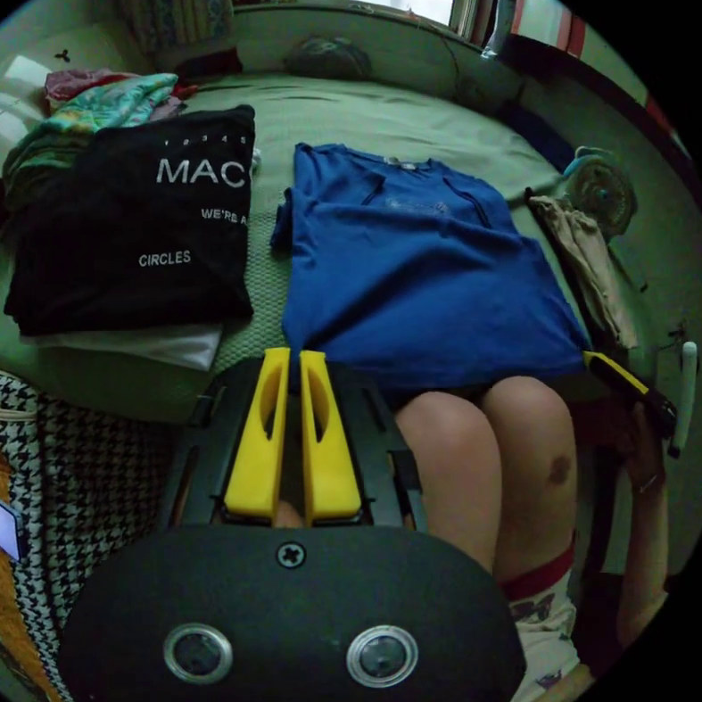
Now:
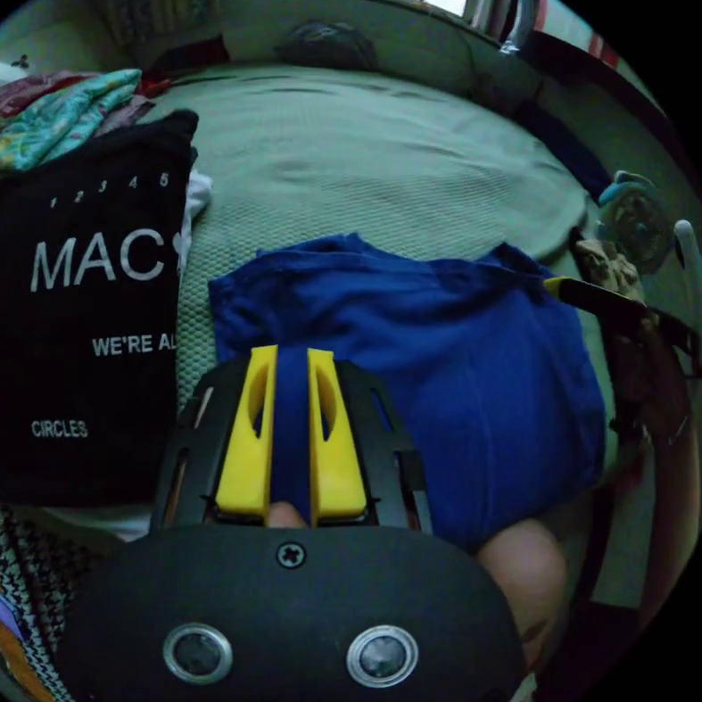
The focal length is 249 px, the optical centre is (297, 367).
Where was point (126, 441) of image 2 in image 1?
[216, 268]
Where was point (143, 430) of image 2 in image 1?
[227, 265]
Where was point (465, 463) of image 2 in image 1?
[441, 302]
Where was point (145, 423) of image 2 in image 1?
[229, 262]
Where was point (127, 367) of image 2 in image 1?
[222, 228]
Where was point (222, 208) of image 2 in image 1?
[268, 167]
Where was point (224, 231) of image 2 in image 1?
[272, 179]
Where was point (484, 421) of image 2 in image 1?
[451, 281]
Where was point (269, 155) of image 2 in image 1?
[295, 141]
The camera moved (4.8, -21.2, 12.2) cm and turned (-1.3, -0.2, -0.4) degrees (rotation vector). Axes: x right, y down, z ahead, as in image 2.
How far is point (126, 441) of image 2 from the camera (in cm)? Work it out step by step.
Match in image 1: (216, 268)
Lens distortion: too large to triangulate
Estimated depth ~ 19.2 cm
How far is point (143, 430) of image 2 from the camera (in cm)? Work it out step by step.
Match in image 1: (227, 265)
Lens distortion: too large to triangulate
Estimated depth ~ 20.5 cm
